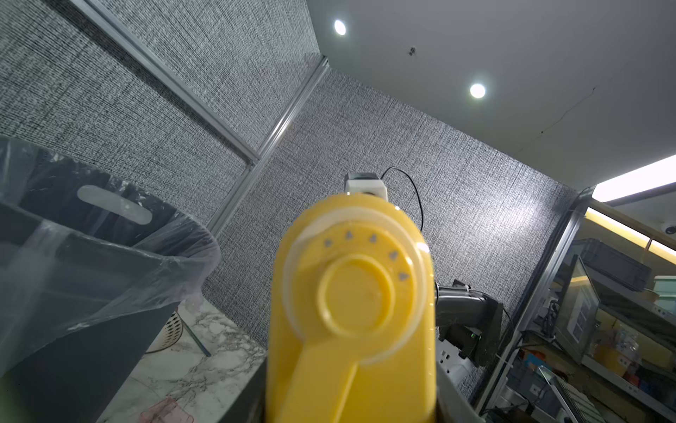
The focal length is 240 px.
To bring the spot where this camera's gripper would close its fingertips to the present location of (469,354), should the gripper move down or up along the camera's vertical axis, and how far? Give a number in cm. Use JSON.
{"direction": "down", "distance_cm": 18.3}

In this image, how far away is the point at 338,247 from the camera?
2.51 inches

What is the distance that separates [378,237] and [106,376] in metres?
0.315

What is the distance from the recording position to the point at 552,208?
0.732 m

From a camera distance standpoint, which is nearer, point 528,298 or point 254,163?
point 528,298

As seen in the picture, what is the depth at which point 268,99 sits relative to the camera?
2.641 feet

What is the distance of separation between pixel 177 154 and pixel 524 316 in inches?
41.07

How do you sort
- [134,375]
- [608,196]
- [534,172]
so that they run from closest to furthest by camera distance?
[134,375] → [608,196] → [534,172]

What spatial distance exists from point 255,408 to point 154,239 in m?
0.360

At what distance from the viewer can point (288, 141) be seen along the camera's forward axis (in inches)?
35.02

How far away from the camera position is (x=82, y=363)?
191mm

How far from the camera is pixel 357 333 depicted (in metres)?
0.061

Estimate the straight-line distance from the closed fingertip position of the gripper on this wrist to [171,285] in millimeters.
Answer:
207

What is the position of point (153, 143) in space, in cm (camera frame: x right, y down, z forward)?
(-45.8, -16.1, 56.1)

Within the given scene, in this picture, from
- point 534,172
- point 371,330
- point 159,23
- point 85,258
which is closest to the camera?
point 371,330

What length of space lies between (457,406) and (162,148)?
29.10 inches

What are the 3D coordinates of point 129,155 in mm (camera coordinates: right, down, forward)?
(-487, -127, 531)

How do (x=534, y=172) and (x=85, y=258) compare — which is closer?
(x=85, y=258)

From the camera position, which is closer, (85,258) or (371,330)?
(371,330)

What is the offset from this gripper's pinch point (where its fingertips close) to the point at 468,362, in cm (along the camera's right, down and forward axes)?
(22.7, 20.5, 34.4)

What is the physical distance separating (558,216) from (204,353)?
1.040 metres

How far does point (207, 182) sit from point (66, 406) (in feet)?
2.096

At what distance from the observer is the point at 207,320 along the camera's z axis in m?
0.650

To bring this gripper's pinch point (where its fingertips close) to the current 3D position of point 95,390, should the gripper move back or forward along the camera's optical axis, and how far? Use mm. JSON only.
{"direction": "forward", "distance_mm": 125}

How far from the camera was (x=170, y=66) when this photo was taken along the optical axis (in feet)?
1.689

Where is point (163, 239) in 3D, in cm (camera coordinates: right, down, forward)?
(-25.8, 3.1, 33.4)

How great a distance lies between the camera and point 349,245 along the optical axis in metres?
0.064
